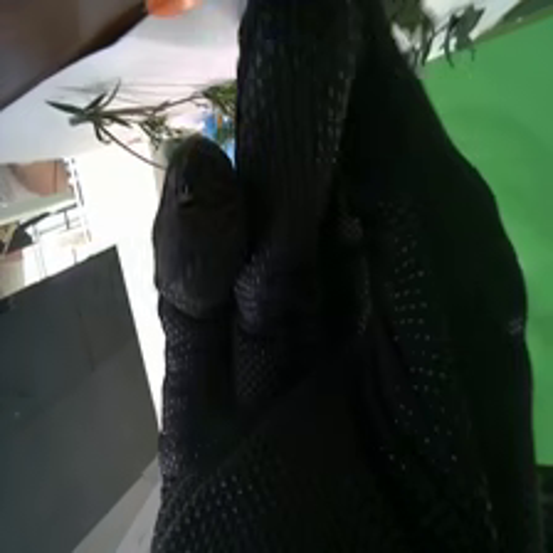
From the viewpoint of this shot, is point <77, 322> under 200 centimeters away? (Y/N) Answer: Y
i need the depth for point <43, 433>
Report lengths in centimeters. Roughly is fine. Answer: Approximately 58 centimeters
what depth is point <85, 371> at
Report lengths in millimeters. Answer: Approximately 653 millimeters
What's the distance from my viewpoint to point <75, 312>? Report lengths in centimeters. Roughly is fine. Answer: Approximately 64 centimeters
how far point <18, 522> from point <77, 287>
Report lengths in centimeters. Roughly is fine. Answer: Approximately 28 centimeters
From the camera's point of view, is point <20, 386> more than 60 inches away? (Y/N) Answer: N
